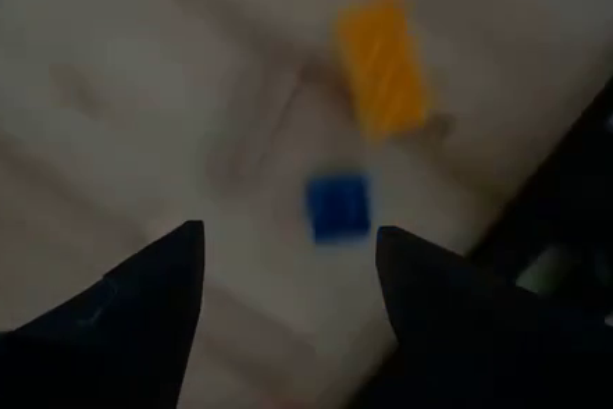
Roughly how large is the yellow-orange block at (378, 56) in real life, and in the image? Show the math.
Real size ≈ 6.8 cm
Endpoints: (364, 2), (399, 133)
Size in pixels = √((399 − 364)² + (133 − 2)²) = 136 px
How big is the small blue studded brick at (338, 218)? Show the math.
Real size ≈ 3.6 cm
Endpoints: (334, 176), (341, 242)
Size in pixels = √((341 − 334)² + (242 − 176)²) = 66 px
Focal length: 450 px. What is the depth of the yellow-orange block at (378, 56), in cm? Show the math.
Depth = focal length × real size / size in pixels = 450 × 6.8 / 136 = 22.5 cm
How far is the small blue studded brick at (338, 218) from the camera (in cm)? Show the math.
Depth = focal length × real size / size in pixels = 450 × 3.6 / 66 = 24.5 cm
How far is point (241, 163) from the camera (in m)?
0.261
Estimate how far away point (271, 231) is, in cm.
26.8
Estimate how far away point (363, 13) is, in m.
0.225
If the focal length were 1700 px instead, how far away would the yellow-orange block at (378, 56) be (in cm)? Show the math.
Depth = focal length × real size / size in pixels = 1700 × 6.8 / 136 = 85.0 cm
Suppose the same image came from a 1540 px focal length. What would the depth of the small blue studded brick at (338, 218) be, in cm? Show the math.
Depth = focal length × real size / size in pixels = 1540 × 3.6 / 66 = 84.0 cm
